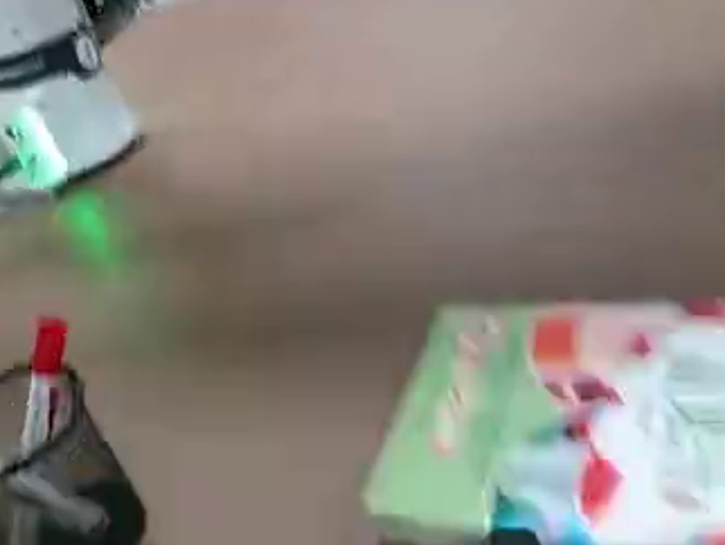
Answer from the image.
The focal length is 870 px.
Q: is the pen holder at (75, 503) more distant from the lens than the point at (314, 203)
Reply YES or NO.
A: NO.
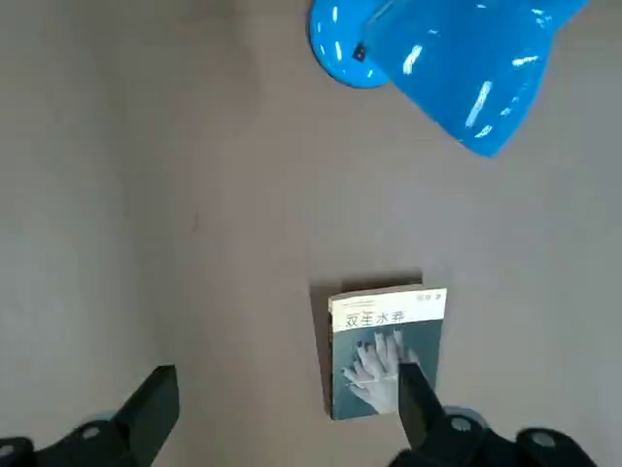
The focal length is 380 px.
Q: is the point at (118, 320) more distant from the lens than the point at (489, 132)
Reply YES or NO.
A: YES.
